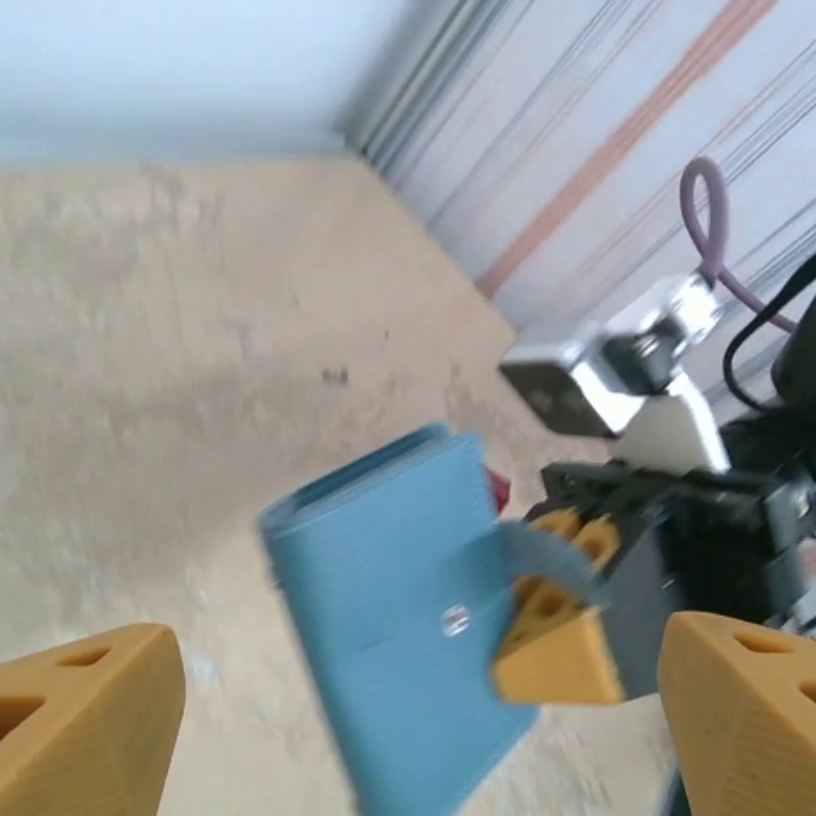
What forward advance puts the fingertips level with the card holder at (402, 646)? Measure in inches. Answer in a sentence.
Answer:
Depth-wise, along the approach, the card holder lies in front of the fingers by 2.7 inches.
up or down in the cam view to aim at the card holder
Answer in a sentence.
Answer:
Seen from the hand camera, aiming at the card holder calls for a shift down.
